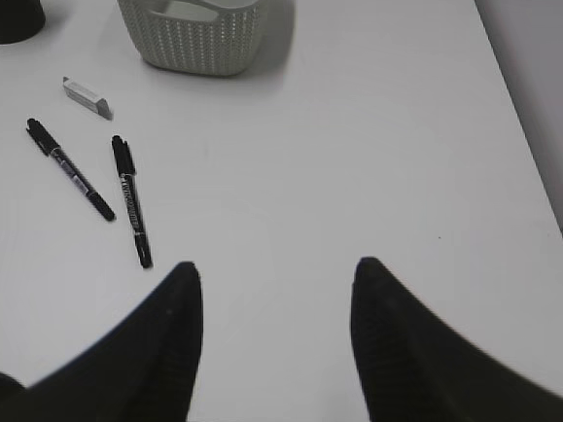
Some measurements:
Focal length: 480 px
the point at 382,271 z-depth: 11.0 centimetres
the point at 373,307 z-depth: 10.0 centimetres
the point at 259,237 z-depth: 39.3 centimetres
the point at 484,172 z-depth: 45.4 centimetres
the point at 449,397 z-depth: 6.6 centimetres
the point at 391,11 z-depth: 59.8 centimetres
